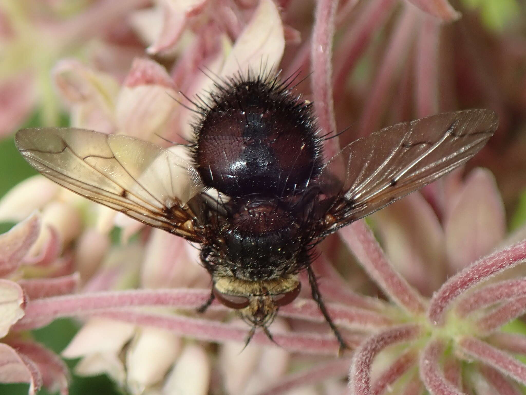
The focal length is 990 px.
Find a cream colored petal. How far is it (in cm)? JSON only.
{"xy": [474, 220], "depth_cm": 5.2}
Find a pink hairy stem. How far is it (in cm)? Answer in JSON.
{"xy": [381, 267], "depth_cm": 4.8}
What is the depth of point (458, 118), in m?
0.044
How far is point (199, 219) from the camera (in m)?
0.046
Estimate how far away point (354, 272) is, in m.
0.057
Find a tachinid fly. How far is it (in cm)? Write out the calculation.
Position in the image: (255, 183)
Opposite edges: (41, 172), (490, 136)
Size in the image = √((490 - 41)² + (172 - 136)²) = 450 px
Actual size ≈ 2.0 cm
Distance = focal length · actual size / size in the image = 990 · 2.0 / 450 = 4.4 cm
